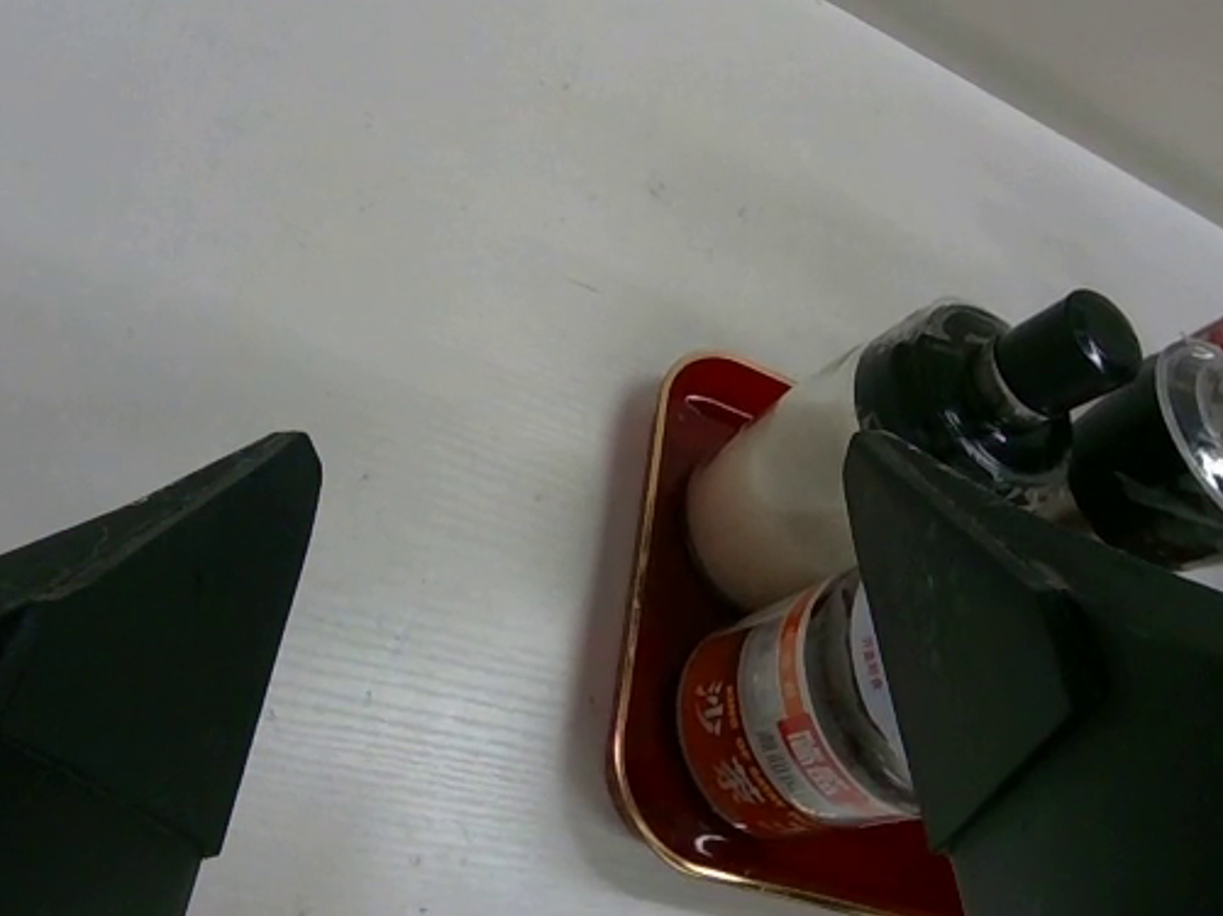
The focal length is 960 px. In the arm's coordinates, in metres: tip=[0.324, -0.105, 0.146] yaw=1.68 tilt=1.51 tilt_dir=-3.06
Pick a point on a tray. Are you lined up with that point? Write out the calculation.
Tray: at (882, 873)
Spot straight below the gripper: (337, 680)
Error right in the image ≈ 0.173 m
Error up in the image ≈ -0.035 m
Image right, in the arm's axes = (cos(yaw), sin(yaw)) = (cos(1.68), sin(1.68)) = (-0.109, 0.994)
Image up, in the arm's axes = (-sin(yaw), cos(yaw)) = (-0.994, -0.109)
Move = error right × image right + error up × image up = 0.173 × (-0.109, 0.994) + (-0.035) × (-0.994, -0.109) = (0.016, 0.176) m
New position = tip + move = (0.324, -0.105) + (0.016, 0.176) = (0.340, 0.071) m
Length of the move = √(0.016² + 0.176²) = 0.177 m
Lined up (within 0.02 m)? 0.177 ≥ 0.02, so no
